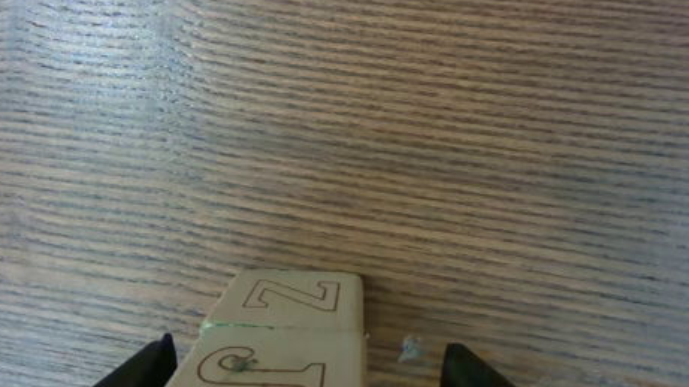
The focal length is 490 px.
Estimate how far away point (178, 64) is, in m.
0.11
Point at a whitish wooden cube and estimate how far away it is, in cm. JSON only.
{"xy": [277, 299], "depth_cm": 9.9}
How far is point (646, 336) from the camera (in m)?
0.11
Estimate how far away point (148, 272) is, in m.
0.12
